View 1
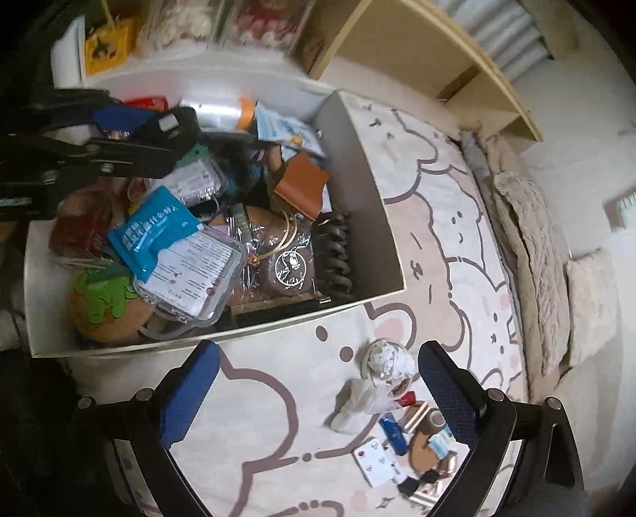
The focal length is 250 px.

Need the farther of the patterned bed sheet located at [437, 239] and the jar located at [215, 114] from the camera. the patterned bed sheet
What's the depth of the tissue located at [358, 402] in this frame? 25.4 centimeters
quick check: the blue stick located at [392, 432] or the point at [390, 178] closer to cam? the blue stick located at [392, 432]
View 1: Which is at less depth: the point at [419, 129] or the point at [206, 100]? the point at [206, 100]
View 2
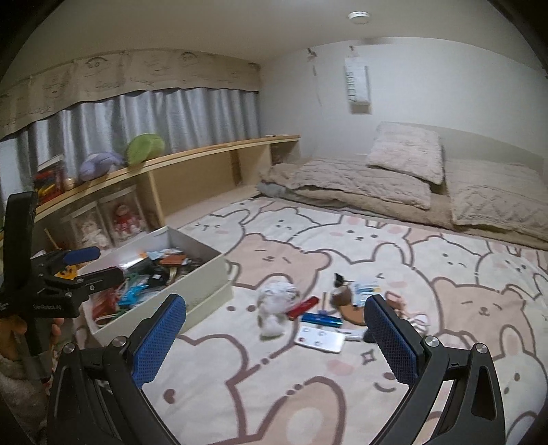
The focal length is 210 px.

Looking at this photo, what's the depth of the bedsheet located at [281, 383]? 26.6 centimeters
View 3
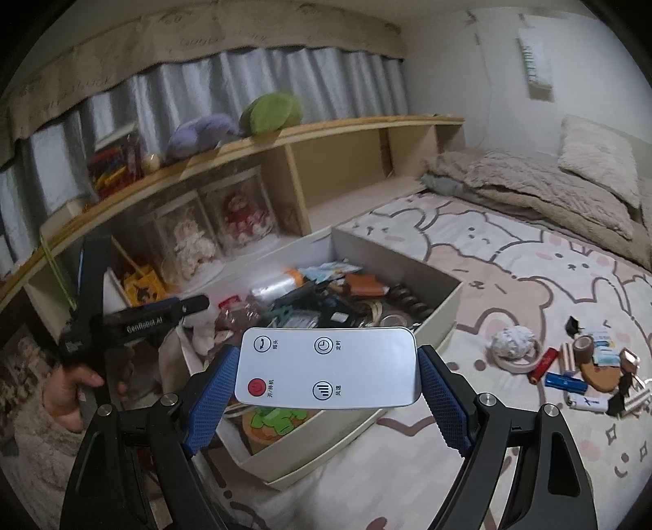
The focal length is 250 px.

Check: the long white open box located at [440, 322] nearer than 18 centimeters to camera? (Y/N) N
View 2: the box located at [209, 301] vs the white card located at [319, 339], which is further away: the box
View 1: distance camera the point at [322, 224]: 22.1 centimeters
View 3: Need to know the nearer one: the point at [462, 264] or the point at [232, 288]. the point at [232, 288]
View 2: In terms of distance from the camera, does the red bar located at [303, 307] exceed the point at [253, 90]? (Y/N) N
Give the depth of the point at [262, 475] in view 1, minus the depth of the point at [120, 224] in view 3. -33.7 centimeters
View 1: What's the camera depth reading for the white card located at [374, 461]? 25.4 centimeters
